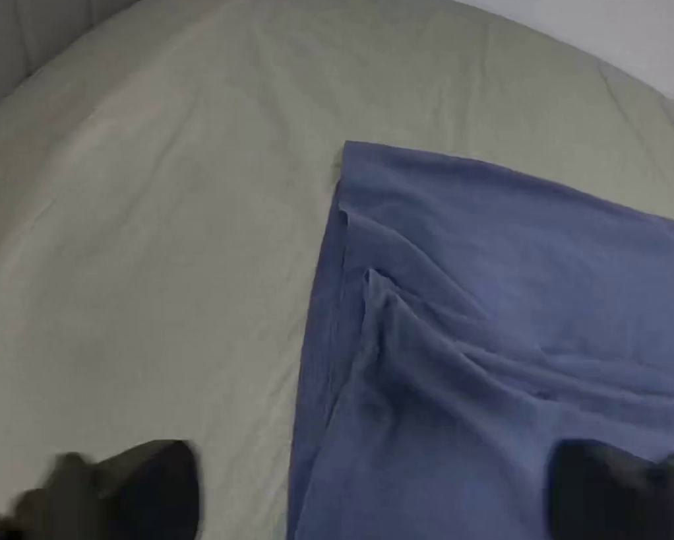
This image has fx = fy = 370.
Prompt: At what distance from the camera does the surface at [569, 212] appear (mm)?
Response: around 312 mm

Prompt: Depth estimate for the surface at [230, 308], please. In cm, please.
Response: around 22.2 cm

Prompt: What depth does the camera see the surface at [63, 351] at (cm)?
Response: around 19.3 cm

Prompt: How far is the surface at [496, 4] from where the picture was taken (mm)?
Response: around 668 mm

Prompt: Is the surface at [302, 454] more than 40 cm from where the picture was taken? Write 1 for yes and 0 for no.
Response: 0

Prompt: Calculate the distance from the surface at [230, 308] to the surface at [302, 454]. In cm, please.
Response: around 9.6 cm

